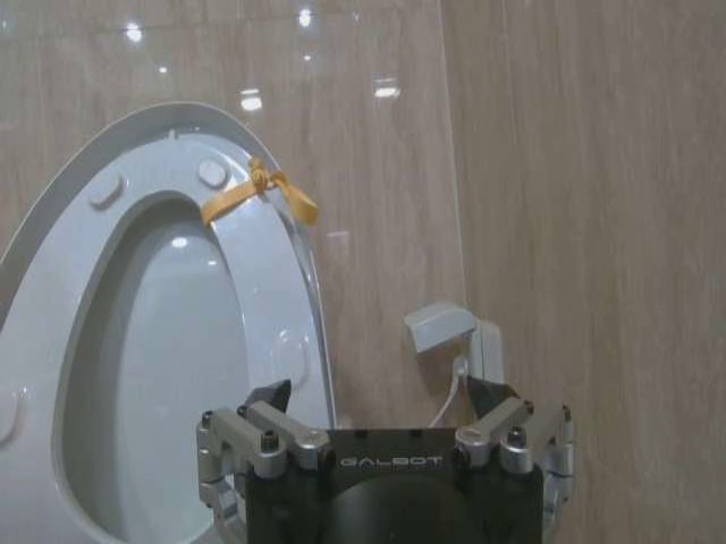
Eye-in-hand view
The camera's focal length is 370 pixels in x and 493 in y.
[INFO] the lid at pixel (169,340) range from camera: 45.2 centimeters
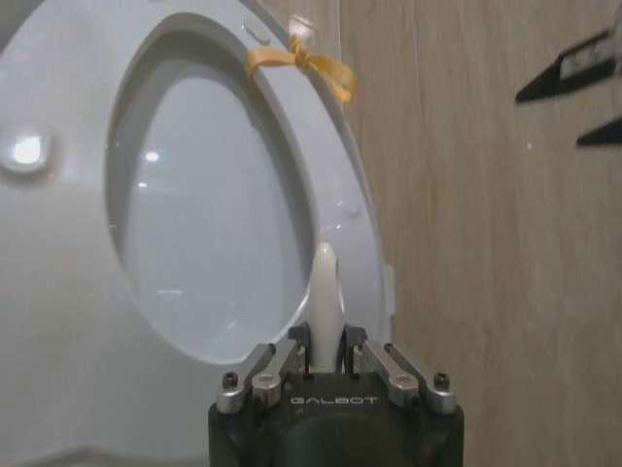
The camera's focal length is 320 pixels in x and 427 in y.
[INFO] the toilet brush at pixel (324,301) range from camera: 18.9 centimeters
